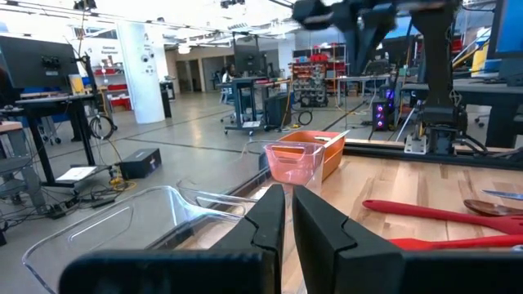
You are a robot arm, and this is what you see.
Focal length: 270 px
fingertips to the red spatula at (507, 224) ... 34.9 cm
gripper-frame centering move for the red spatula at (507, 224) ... 27.7 cm to the right, then 13.4 cm down
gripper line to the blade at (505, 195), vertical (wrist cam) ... 13.1 cm down
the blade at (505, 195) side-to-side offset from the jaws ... 32.7 cm to the right
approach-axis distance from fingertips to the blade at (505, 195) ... 22.7 cm
